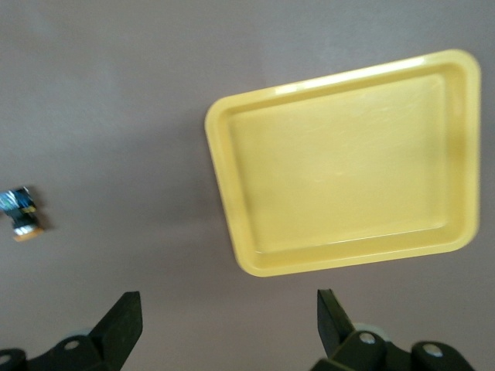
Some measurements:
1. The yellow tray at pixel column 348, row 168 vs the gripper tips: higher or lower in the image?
The yellow tray at pixel column 348, row 168 is higher in the image.
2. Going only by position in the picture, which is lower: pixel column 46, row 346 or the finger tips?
In the picture, pixel column 46, row 346 appears lower than the finger tips.
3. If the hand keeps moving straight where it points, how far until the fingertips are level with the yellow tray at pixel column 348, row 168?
Around 0.259 metres to go.
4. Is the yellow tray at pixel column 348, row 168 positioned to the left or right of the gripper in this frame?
Pretty sure it's right.
